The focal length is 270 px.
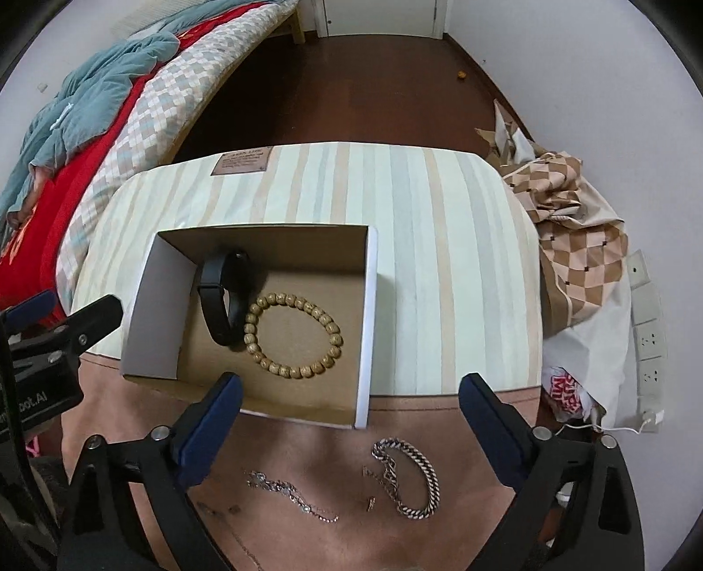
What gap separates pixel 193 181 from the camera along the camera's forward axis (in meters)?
0.29

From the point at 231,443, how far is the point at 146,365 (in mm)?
97

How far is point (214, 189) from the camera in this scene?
0.912 ft

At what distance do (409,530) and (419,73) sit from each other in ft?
5.53

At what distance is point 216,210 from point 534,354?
13.82 inches

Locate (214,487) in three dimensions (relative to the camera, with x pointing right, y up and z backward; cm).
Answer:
(-12.4, -17.9, -17.0)

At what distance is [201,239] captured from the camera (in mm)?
192

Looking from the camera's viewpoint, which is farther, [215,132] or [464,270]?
[215,132]

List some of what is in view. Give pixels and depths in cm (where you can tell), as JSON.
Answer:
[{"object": "wooden bead bracelet", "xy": [293, 337]}, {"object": "silver chain bracelet", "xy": [418, 475]}, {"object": "thin silver chain", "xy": [293, 495]}, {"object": "open cardboard box", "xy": [367, 317], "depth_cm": 14.6}, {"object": "black wristband", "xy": [223, 298]}]

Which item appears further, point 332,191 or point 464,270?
point 332,191

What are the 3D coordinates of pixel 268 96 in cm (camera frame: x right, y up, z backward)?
(-41.0, 94.7, -107.4)

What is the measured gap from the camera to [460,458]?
174 mm

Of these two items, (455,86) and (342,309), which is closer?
(342,309)

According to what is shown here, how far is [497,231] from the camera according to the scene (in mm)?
235

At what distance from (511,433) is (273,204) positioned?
27.0 centimetres

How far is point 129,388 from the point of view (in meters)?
0.20

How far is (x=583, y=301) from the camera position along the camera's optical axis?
40.8cm

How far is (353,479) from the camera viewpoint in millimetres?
173
